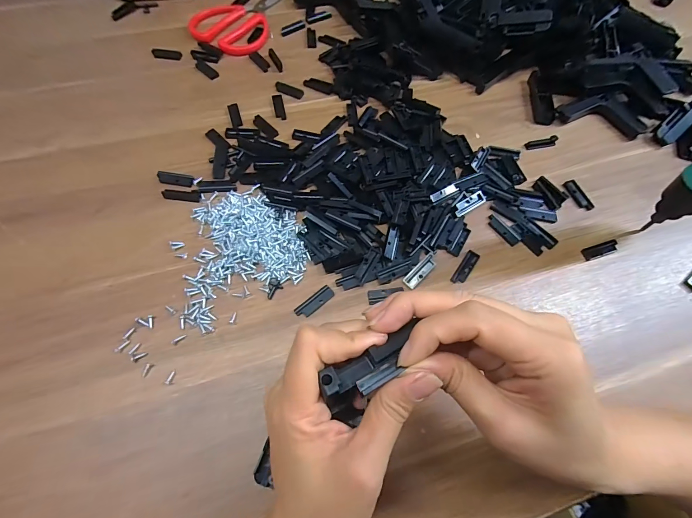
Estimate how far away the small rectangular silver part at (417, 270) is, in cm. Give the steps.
Endpoints: (434, 254), (404, 284)
True size ≈ 3.8 cm
Apparent size = √((434 - 404)² + (284 - 254)²) = 42 px
Focal length ≈ 330 px
Depth = focal length × true size / apparent size = 330 × 3.8 / 42 = 29.9 cm
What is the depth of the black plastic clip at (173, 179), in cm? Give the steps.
Endpoints: (157, 176), (194, 182)
True size ≈ 3.7 cm
Apparent size = √((194 - 157)² + (182 - 176)²) = 37 px
Depth = focal length × true size / apparent size = 330 × 3.7 / 37 = 33.0 cm
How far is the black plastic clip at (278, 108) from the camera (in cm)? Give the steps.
Endpoints: (276, 94), (282, 120)
True size ≈ 3.0 cm
Apparent size = √((282 - 276)² + (120 - 94)²) = 27 px
Depth = focal length × true size / apparent size = 330 × 3.0 / 27 = 36.7 cm
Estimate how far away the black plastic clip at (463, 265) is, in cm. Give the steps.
Endpoints: (475, 252), (455, 283)
True size ≈ 3.4 cm
Apparent size = √((475 - 455)² + (283 - 252)²) = 37 px
Depth = focal length × true size / apparent size = 330 × 3.4 / 37 = 30.3 cm
